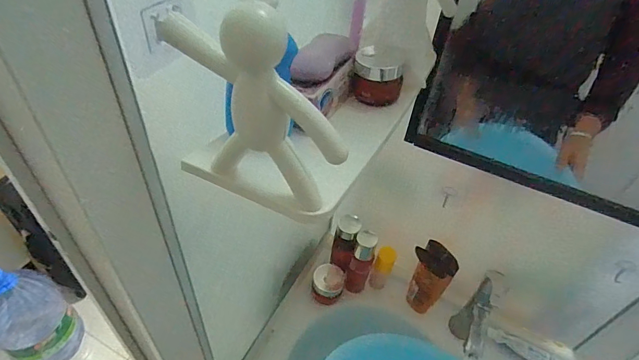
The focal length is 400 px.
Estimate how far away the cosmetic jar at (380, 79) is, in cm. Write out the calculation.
Edges: (376, 45), (376, 106)
Real size ≈ 6.0 cm
Size in the image = 106 − 45 = 61 px
Distance = focal length × real size / size in the image = 400 × 6.0 / 61 = 39.3 cm
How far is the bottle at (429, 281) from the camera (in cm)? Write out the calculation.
Edges: (445, 246), (408, 304)
Real size ≈ 12.4 cm
Size in the image = √((445 − 408)² + (304 − 246)²) = 69 px
Distance = focal length × real size / size in the image = 400 × 12.4 / 69 = 71.9 cm
